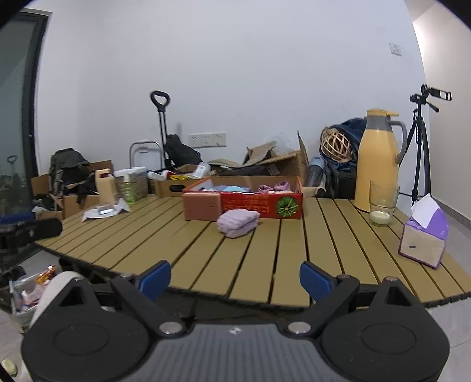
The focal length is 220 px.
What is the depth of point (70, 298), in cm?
6.4
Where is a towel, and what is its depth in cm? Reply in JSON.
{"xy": [238, 222], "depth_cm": 46.6}
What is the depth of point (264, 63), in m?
1.07
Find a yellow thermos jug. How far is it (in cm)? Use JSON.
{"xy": [378, 162], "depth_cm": 50.2}
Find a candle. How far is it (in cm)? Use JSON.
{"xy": [382, 207], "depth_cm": 46.1}
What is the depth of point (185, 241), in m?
0.45
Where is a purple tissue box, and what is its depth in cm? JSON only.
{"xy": [424, 238], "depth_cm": 28.5}
